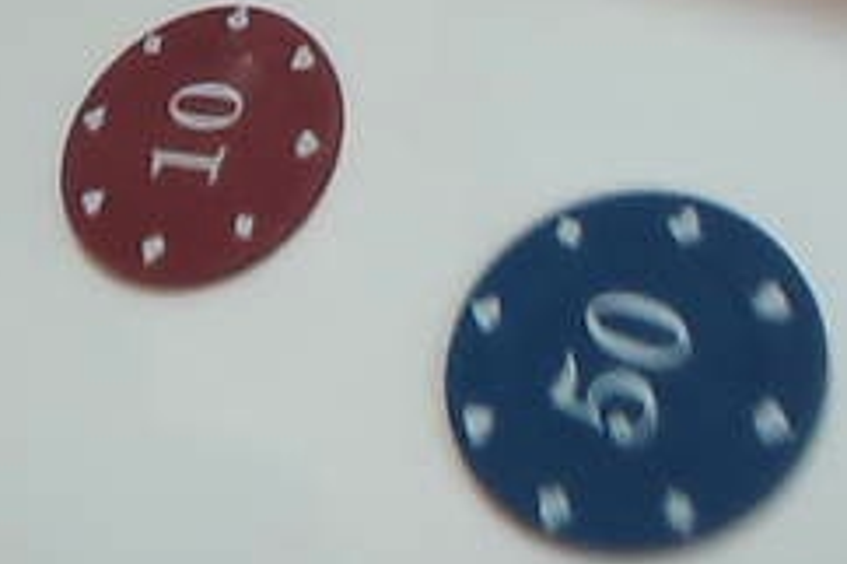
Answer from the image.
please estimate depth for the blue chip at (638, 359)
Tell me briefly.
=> It's about 164 mm away.
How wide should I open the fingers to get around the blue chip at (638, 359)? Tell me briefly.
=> About 38 mm, judging by the image.
